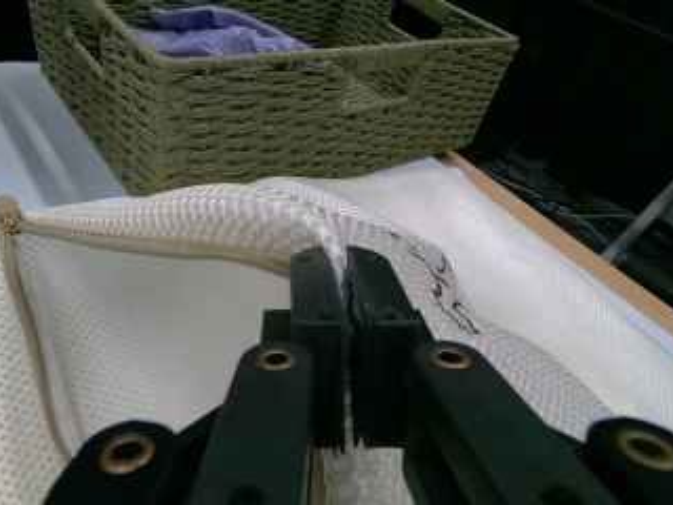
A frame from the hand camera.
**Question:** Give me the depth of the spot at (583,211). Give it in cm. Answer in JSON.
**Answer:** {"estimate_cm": 200.4}

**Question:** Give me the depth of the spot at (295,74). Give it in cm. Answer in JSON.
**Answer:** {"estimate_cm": 30.2}

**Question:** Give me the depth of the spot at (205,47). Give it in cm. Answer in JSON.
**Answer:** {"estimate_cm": 40.7}

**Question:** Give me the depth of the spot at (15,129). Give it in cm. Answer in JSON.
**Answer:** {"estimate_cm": 34.3}

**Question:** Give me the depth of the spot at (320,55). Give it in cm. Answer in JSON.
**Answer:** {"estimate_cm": 30.7}

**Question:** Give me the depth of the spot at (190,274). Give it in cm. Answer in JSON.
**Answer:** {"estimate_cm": 28.1}

